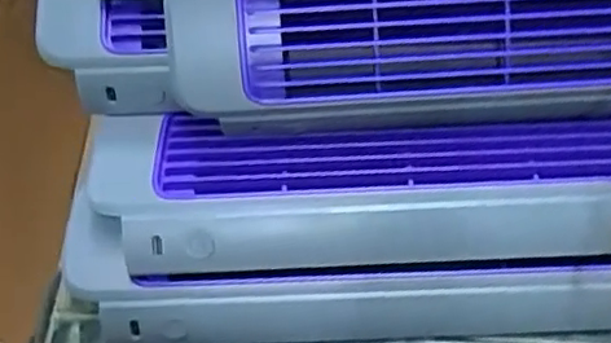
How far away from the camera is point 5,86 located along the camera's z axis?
1.041 m

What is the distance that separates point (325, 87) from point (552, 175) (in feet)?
0.315

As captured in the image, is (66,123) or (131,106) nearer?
(131,106)

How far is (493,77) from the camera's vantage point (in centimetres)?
28.9

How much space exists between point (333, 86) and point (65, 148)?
0.885m

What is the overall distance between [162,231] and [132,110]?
56 millimetres

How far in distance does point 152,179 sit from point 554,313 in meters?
0.171

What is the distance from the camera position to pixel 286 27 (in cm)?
28.2

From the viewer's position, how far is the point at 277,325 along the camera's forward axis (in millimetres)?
317

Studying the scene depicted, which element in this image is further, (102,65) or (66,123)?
(66,123)

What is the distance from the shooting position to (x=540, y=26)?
28.1 centimetres

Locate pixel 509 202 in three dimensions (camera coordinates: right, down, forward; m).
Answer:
(0.079, 0.012, 0.298)

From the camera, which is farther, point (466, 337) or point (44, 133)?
point (44, 133)

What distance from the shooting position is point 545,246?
0.992ft

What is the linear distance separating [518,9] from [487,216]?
8.0 centimetres

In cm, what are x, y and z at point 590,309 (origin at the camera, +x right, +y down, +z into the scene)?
(11.6, 5.6, 31.7)

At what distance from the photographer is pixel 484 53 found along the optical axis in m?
0.285

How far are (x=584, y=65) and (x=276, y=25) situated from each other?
0.386 ft

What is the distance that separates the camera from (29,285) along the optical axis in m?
1.208

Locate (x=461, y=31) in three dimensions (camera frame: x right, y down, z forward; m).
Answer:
(0.058, -0.052, 0.281)

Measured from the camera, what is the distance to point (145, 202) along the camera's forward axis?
30.1 centimetres
